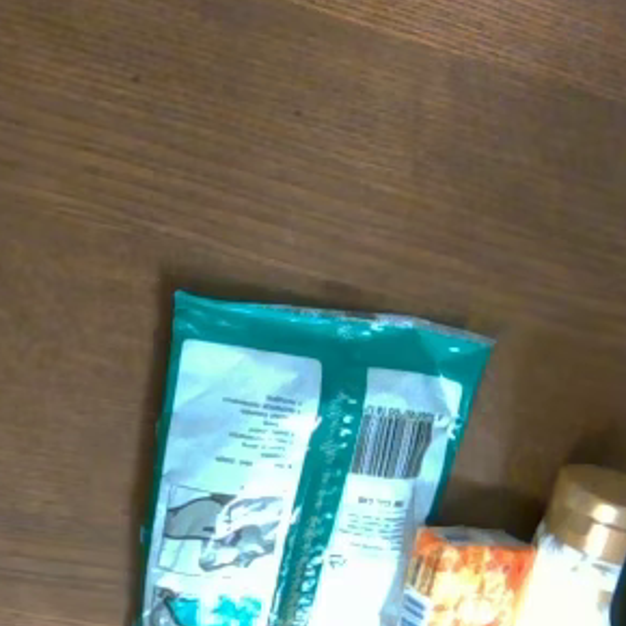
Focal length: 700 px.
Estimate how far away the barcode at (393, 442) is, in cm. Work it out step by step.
Actual span ≈ 3.2 cm
Opposite edges: (388, 478), (398, 408)
Span in pixels = √((398 - 388)² + (478 - 408)²) = 71 px
Depth = focal length × actual span / span in pixels = 700 × 3.2 / 71 = 31.5 cm
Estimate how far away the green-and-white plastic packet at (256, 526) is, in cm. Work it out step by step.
Actual span ≈ 11.9 cm
Opposite edges: (151, 510), (409, 550)
Span in pixels = √((409 - 151)² + (550 - 510)²) = 261 px
Depth = focal length × actual span / span in pixels = 700 × 11.9 / 261 = 31.9 cm
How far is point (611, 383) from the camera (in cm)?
33.0
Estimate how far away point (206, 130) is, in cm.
28.7
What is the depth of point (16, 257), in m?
0.29
